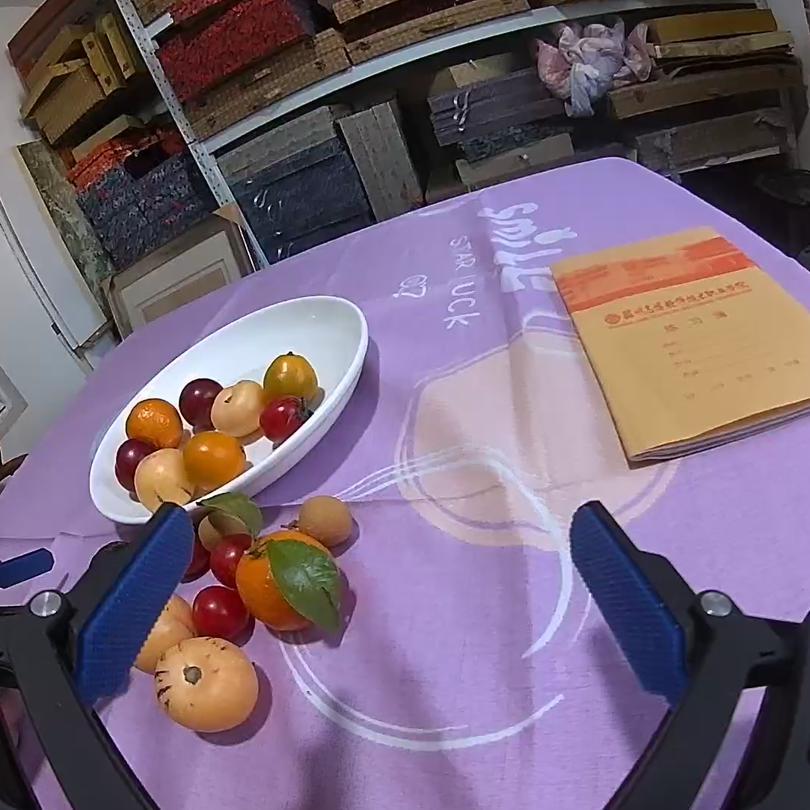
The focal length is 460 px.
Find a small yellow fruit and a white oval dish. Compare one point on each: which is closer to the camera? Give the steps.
Small yellow fruit: pixel (327, 519), depth ≈ 21.0 cm
White oval dish: pixel (322, 330), depth ≈ 38.6 cm
Depths: 21.0 < 38.6
Answer: small yellow fruit
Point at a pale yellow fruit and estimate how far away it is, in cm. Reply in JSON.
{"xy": [173, 627], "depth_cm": 17.3}
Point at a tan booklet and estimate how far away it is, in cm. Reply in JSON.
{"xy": [701, 354], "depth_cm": 20.6}
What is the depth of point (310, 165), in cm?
127.5
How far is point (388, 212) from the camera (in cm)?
135.0
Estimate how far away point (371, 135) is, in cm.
121.6
